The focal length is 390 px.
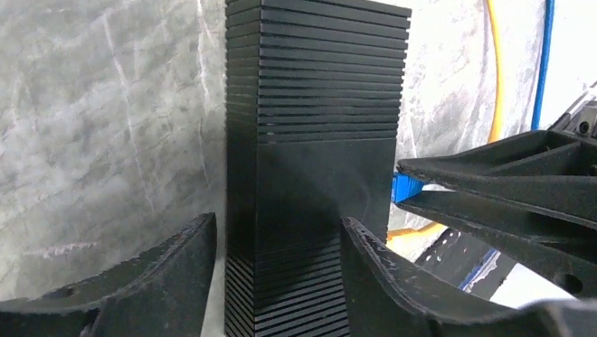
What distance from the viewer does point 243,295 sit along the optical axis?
0.144 meters

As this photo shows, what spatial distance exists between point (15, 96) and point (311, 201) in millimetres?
96

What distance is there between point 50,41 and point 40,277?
70 millimetres

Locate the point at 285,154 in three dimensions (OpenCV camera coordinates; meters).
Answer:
(-0.005, -0.005, 0.134)

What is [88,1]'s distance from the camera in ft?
0.367

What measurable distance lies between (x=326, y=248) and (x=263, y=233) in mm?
31

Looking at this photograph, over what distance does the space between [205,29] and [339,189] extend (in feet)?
0.249

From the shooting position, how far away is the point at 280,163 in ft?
0.438

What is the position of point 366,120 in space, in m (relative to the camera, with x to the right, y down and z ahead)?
(0.026, -0.019, 0.153)

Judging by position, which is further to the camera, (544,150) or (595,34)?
(595,34)

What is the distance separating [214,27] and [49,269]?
0.316 ft

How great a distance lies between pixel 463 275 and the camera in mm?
324

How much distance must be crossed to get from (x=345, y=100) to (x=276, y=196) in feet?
0.142

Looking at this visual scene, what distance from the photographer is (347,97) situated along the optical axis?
145 millimetres

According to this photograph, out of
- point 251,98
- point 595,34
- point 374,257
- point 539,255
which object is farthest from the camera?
point 595,34

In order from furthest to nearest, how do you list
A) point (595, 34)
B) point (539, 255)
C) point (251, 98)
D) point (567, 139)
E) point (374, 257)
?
point (595, 34) → point (567, 139) → point (539, 255) → point (251, 98) → point (374, 257)

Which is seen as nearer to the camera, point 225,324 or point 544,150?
point 225,324

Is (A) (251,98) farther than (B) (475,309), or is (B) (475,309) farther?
(A) (251,98)

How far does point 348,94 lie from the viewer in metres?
0.144

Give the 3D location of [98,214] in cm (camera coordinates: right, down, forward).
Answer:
(-6.5, 1.5, 12.4)

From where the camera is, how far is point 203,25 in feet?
0.448

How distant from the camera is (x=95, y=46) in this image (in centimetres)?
11.5

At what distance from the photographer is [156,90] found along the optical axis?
130 mm
